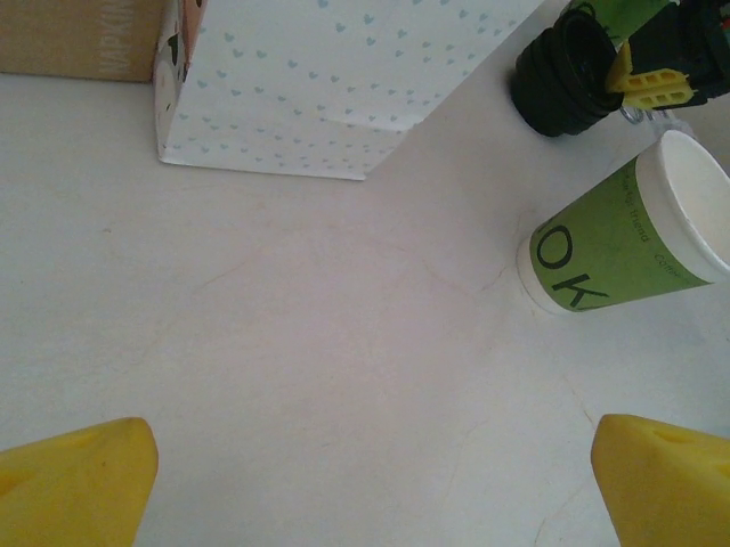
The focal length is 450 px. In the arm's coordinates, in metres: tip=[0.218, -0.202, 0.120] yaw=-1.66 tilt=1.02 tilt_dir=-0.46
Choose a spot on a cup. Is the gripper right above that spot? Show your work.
Cup: at (647, 234)
Going straight down, the gripper lands at: (235, 467)
Offset right in the image ~ 0.171 m
Offset up in the image ~ 0.109 m
Image right, in the arm's axes = (cos(yaw), sin(yaw)) = (cos(-1.66), sin(-1.66)) = (-0.089, -0.996)
Image up, in the arm's axes = (-sin(yaw), cos(yaw)) = (0.996, -0.089)
Move = offset right * image right + offset up * image up = 0.171 * (-0.089, -0.996) + 0.109 * (0.996, -0.089) = (0.093, -0.180) m
New position = tip + move = (0.218, -0.202) + (0.093, -0.180) = (0.311, -0.382) m
Length of the move = sqrt(0.093**2 + (-0.180)**2) = 0.203 m
Lined up (within 0.02 m)? 0.203 >= 0.02, so no
